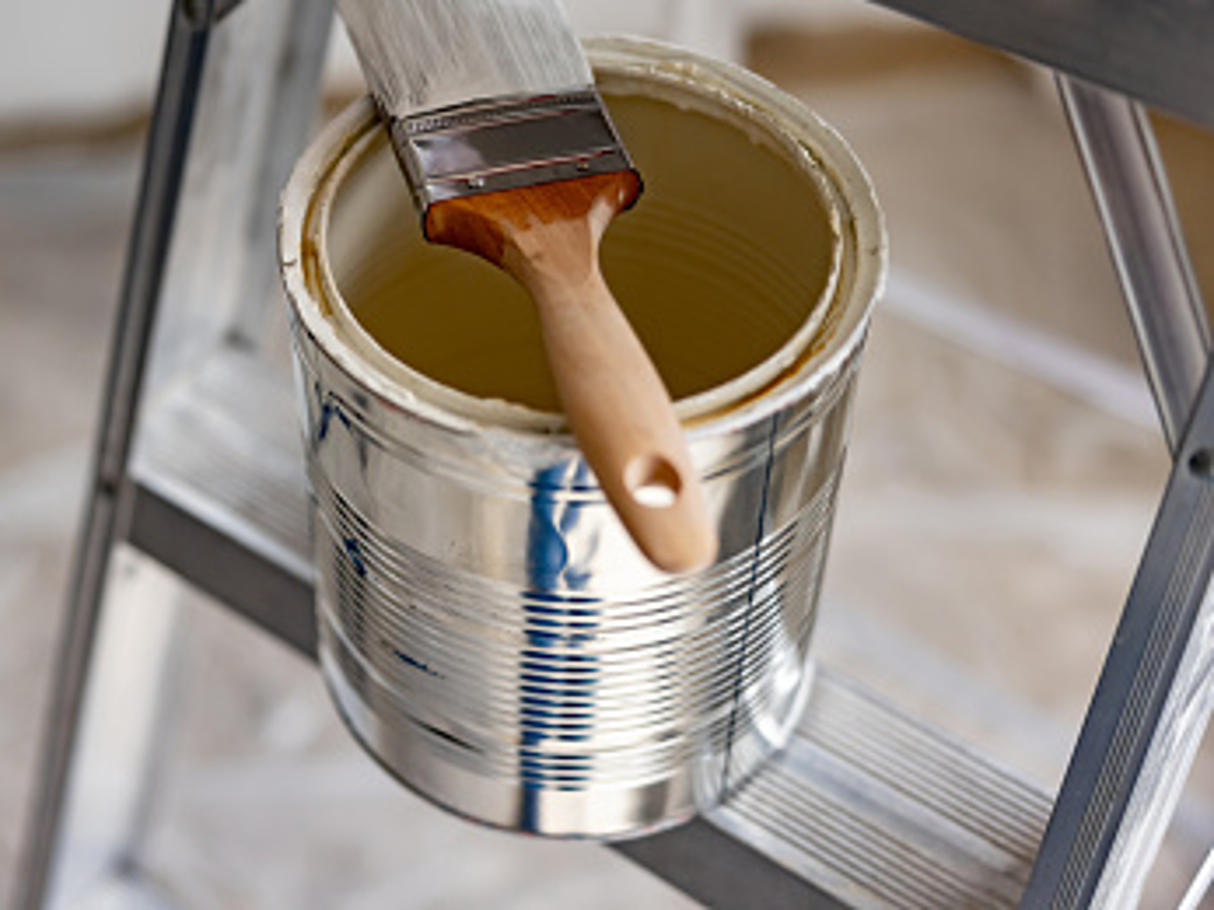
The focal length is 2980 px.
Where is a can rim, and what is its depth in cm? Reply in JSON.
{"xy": [666, 85], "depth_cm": 86.7}
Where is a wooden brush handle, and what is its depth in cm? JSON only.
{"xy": [593, 355], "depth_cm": 76.5}
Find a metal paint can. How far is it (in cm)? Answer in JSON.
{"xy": [512, 502], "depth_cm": 78.7}
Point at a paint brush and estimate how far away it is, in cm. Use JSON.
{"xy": [537, 211], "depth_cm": 80.9}
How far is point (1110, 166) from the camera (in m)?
0.792
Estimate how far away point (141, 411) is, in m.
1.011
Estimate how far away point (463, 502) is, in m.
0.795
